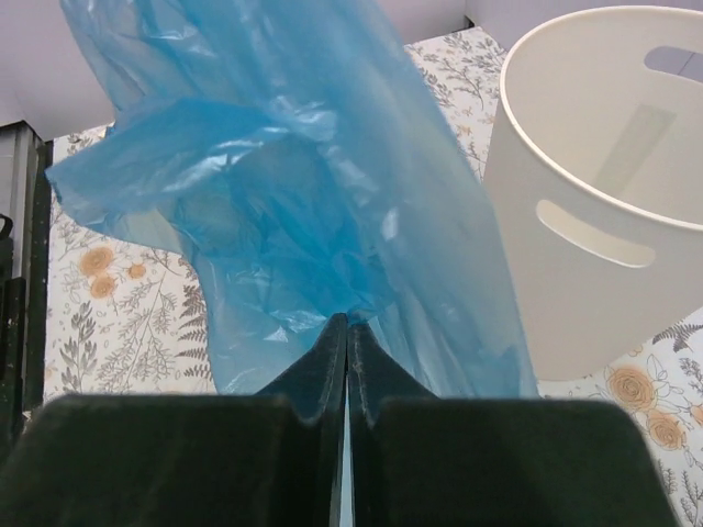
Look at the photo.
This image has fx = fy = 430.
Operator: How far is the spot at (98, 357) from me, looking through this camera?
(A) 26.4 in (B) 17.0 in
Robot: (B)
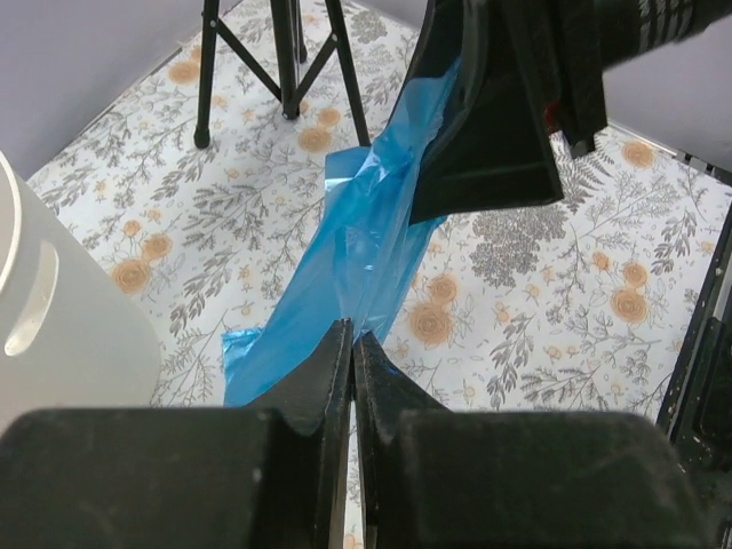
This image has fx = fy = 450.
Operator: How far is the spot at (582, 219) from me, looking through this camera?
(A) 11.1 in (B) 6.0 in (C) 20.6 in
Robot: (C)
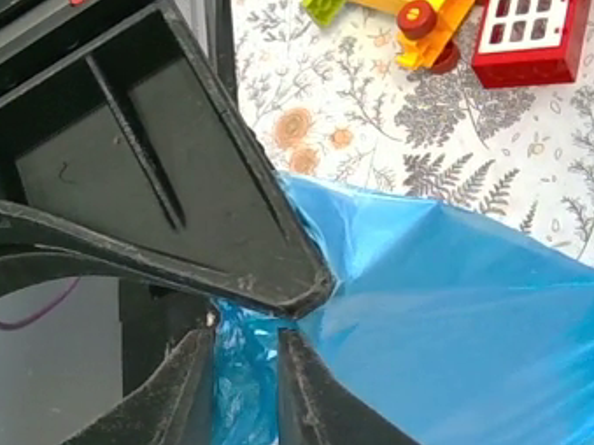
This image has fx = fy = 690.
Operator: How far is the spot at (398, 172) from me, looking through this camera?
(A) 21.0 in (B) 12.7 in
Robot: (A)
